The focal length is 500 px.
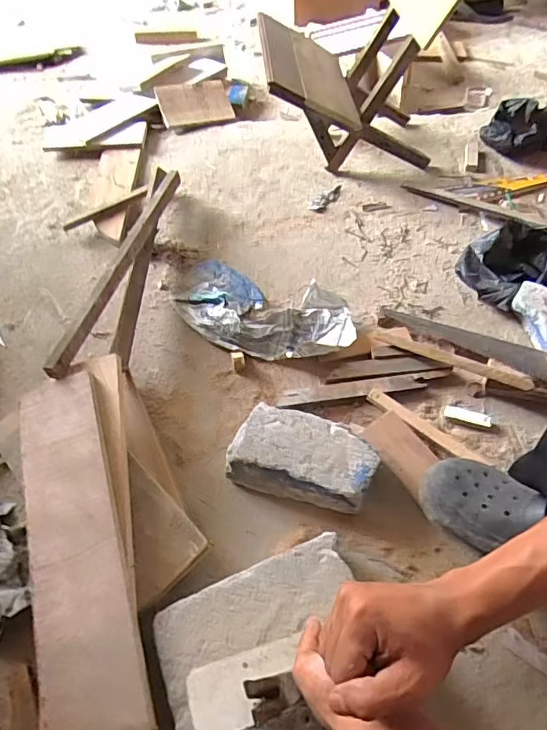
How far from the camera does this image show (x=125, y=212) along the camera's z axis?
1150 millimetres

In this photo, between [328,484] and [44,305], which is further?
[44,305]

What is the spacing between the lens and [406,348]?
86.0cm

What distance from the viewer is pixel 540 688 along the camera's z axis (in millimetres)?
593

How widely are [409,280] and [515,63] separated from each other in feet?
4.308

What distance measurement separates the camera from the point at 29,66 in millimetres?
1658

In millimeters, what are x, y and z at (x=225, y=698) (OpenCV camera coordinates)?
(-49, 339, 504)

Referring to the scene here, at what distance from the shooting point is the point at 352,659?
32.6 centimetres

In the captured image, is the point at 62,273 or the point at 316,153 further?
the point at 316,153

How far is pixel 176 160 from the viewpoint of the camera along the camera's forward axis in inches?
50.14

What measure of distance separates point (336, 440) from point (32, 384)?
21.90 inches

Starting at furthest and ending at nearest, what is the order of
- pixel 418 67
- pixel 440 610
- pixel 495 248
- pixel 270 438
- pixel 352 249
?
pixel 418 67 → pixel 352 249 → pixel 495 248 → pixel 270 438 → pixel 440 610

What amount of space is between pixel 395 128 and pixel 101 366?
1045 mm

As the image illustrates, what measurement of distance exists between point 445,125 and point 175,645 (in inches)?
55.12

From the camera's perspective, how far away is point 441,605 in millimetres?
350

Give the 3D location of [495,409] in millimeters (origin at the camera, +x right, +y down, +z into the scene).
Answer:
(370, 74, 826)

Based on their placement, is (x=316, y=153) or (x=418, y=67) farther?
(x=418, y=67)

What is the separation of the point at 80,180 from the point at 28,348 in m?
0.529

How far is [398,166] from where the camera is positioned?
125.1 cm

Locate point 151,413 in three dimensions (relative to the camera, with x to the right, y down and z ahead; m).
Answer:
(-0.208, 0.082, 0.845)

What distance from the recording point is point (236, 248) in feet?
3.532

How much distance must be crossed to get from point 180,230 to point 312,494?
2.214 ft

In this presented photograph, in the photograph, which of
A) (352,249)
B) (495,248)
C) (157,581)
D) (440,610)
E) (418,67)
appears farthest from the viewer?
(418,67)
